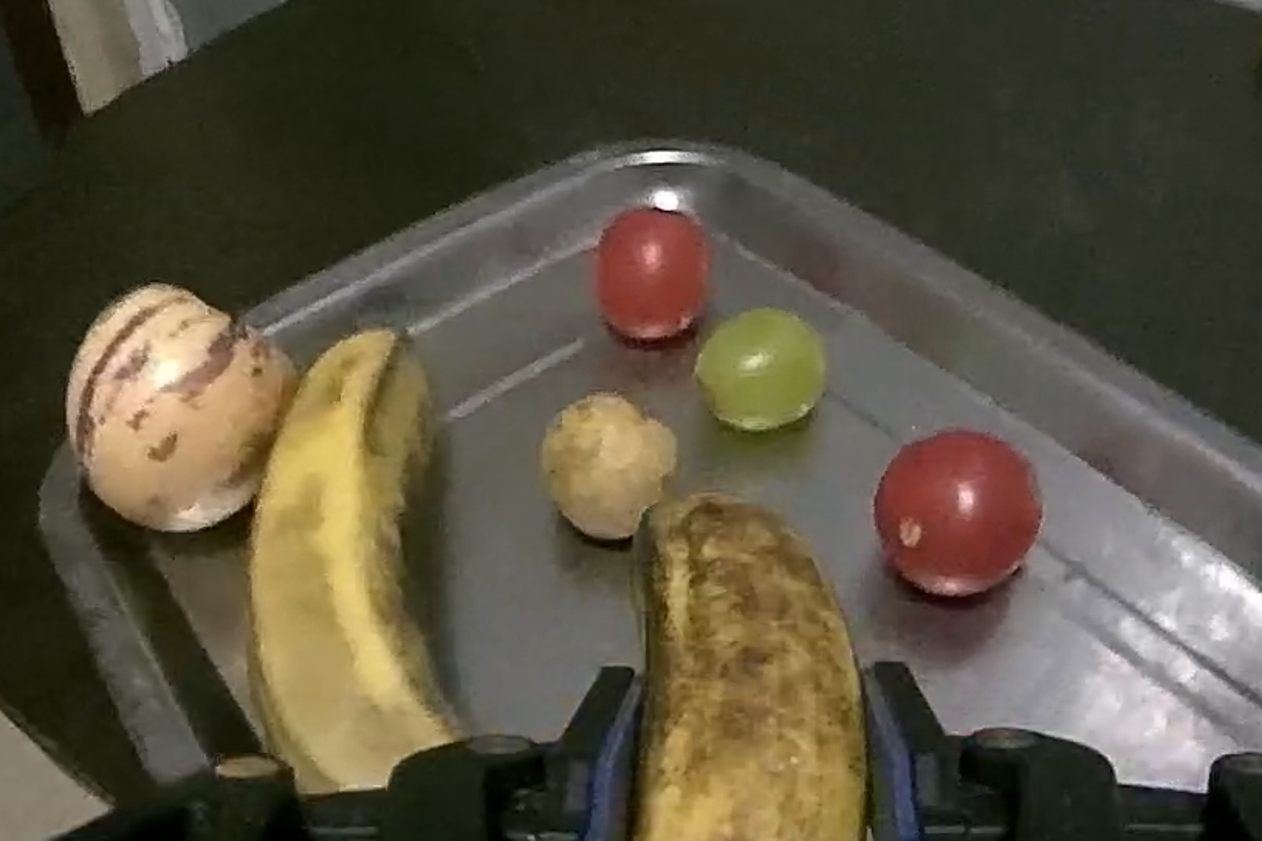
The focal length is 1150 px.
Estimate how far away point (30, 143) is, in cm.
95.7
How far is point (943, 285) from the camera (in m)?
0.267
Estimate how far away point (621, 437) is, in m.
0.217
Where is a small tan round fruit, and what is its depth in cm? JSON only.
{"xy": [604, 456], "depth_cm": 21.6}
